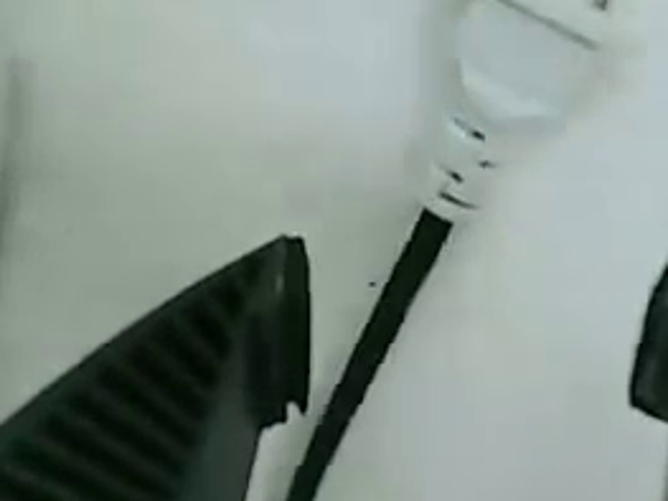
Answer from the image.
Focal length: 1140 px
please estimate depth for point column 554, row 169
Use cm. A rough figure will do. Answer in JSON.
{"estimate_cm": 17}
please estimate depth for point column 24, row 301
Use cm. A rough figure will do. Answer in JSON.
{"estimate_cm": 20}
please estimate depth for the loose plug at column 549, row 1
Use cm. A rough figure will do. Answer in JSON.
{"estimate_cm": 16}
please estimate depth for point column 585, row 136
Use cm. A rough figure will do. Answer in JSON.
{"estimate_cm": 17}
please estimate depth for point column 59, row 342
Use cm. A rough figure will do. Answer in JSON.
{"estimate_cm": 20}
